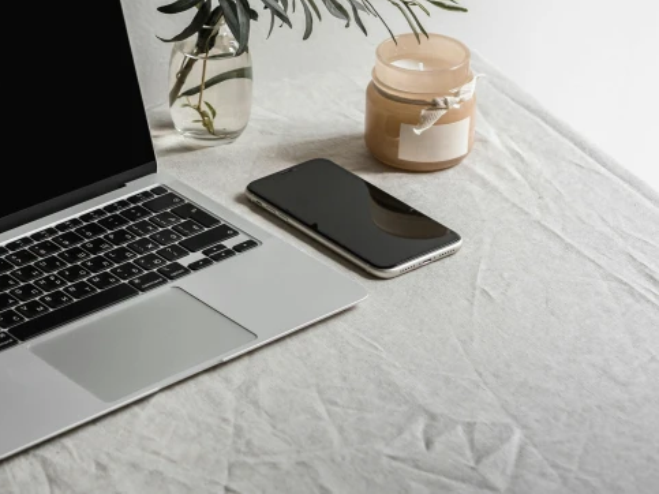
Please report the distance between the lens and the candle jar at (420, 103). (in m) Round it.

about 1.39 metres

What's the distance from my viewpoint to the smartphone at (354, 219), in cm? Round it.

about 133 centimetres

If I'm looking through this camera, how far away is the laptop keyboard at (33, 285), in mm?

about 1243 millimetres

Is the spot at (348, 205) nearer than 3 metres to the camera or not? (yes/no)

yes

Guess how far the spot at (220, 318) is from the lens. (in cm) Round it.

about 122 centimetres

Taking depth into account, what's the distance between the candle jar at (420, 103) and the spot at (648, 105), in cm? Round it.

about 50 centimetres

